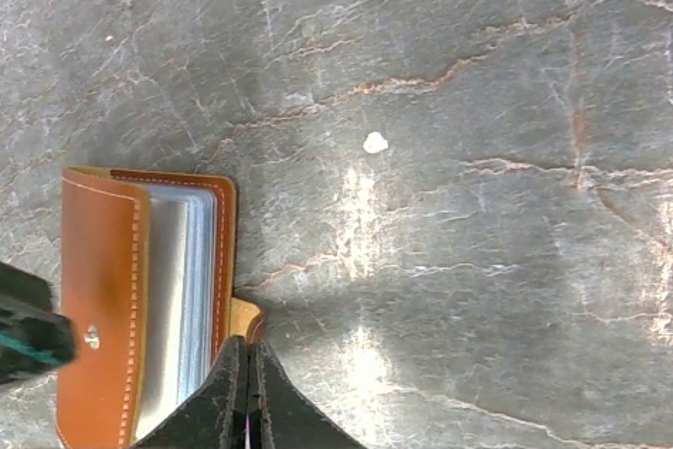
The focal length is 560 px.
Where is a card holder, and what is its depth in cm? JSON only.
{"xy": [123, 216], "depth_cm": 17.0}
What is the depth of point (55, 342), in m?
0.152
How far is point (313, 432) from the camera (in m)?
0.087
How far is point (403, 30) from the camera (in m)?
0.157
